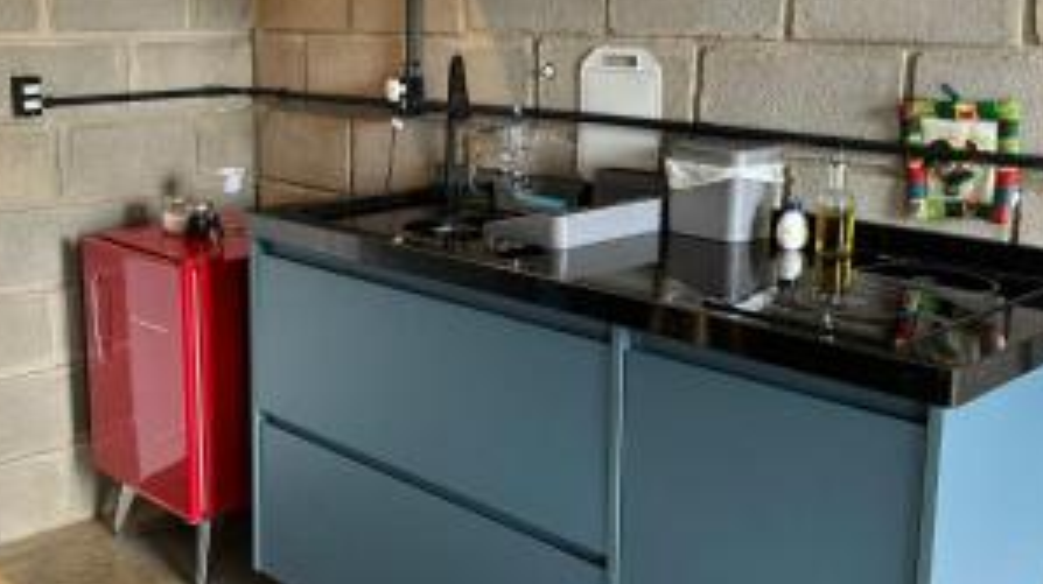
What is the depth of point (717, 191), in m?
2.189
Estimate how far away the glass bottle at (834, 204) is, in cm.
212.9
